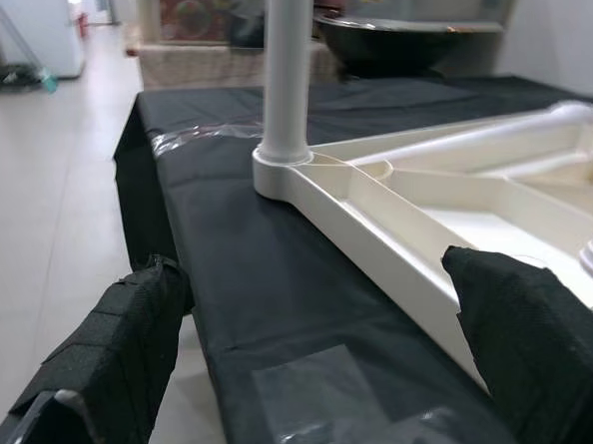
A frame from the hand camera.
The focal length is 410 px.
(1) What is the distance between the camera and the point at (253, 176)?
Solution: 16.4 inches
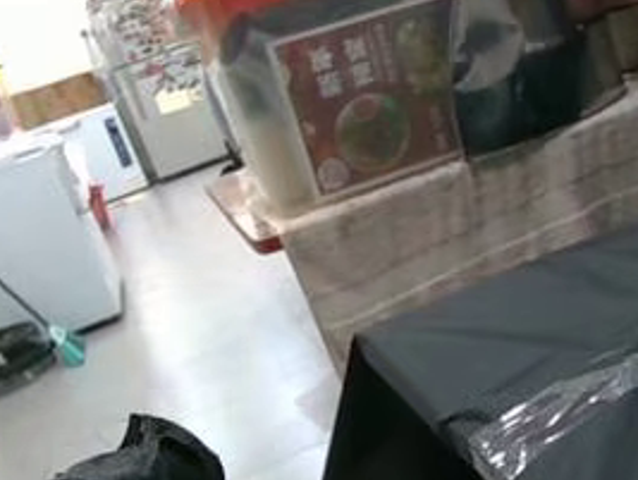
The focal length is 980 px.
(2) What is the distance between the camera and the point at (502, 397)?
Solution: 20.1 inches
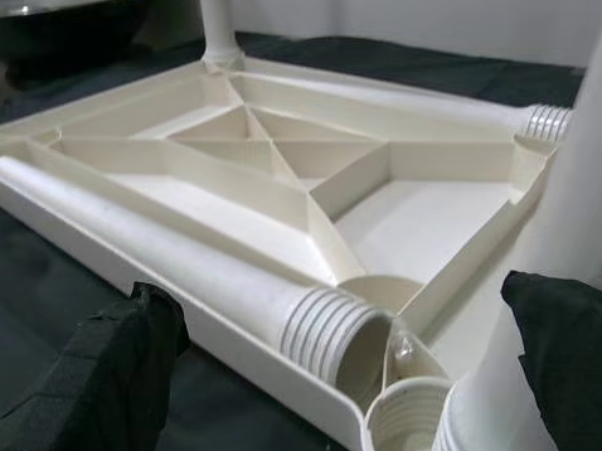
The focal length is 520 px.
(3) What is the distance between the camera and the point at (352, 149)?
Solution: 15.7 inches
